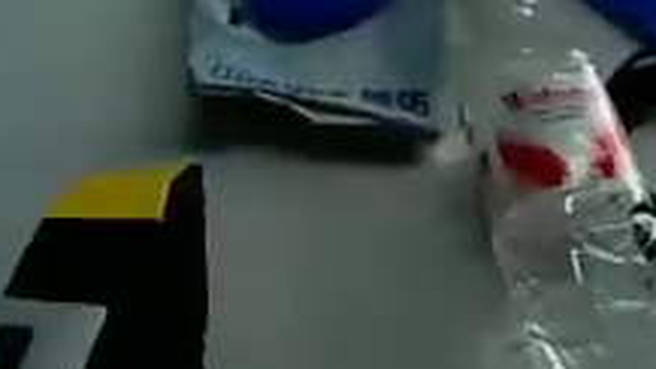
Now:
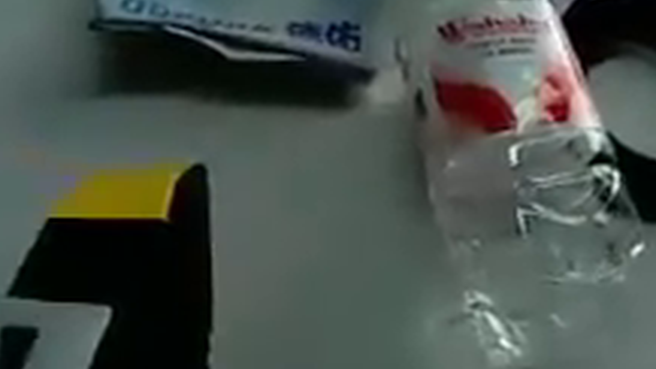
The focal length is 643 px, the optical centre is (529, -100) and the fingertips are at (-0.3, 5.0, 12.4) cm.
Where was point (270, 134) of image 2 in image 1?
[340, 186]
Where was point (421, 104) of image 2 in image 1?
[485, 162]
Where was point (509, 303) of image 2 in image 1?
[561, 334]
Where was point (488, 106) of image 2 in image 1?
[546, 164]
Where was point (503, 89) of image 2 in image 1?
[559, 149]
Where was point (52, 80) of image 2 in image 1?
[136, 135]
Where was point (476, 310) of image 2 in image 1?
[532, 339]
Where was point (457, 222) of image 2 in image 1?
[516, 263]
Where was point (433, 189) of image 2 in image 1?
[496, 236]
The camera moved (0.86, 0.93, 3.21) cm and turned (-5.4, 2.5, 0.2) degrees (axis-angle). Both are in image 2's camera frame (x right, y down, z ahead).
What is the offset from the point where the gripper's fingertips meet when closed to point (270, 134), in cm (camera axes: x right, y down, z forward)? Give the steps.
In image 1: (340, 186)
Lens distortion: too large to triangulate
Depth ≈ 19.6 cm
Right of the camera ≈ -8.8 cm
Down from the camera ≈ 8.0 cm
From the fingertips = (right, down, depth) - fingertips = (-8.8, 8.0, 19.6) - (-0.3, 5.0, 12.4) = (-8.5, 3.0, 7.2) cm
Between the fingers? no
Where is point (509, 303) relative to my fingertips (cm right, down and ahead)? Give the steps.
In image 1: (561, 334)
Lens distortion: too large to triangulate
Depth ≈ 17.4 cm
Right of the camera ≈ -0.6 cm
Down from the camera ≈ 12.7 cm
From the fingertips = (right, down, depth) - fingertips = (-0.6, 12.7, 17.4) - (-0.3, 5.0, 12.4) = (-0.3, 7.7, 5.0) cm
Between the fingers? no
